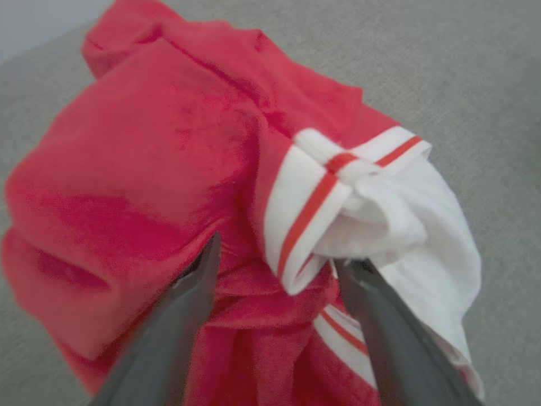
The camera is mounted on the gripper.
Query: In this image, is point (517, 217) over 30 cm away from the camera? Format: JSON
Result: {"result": false}
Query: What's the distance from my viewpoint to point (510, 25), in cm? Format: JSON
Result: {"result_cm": 23.4}
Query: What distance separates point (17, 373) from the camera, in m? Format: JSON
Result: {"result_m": 0.128}
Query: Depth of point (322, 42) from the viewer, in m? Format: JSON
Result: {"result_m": 0.208}
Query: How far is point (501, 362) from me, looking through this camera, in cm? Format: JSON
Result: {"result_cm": 14.7}
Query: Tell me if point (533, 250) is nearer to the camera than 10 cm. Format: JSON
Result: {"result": false}
